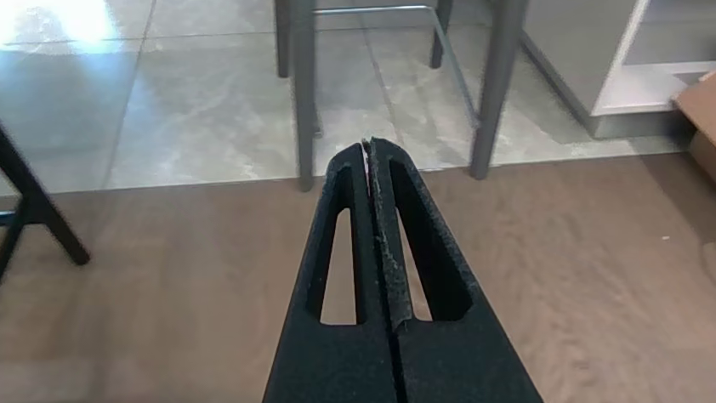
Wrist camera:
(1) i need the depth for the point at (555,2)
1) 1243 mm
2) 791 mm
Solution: 1) 1243 mm
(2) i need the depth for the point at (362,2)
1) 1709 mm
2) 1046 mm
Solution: 1) 1709 mm
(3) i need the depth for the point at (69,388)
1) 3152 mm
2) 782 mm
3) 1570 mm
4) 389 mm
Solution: 2) 782 mm
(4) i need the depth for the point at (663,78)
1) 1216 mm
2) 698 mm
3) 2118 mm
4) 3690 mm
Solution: 1) 1216 mm
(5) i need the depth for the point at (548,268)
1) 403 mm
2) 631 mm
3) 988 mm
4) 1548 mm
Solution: 3) 988 mm
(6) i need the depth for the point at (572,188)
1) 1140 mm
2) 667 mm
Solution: 1) 1140 mm
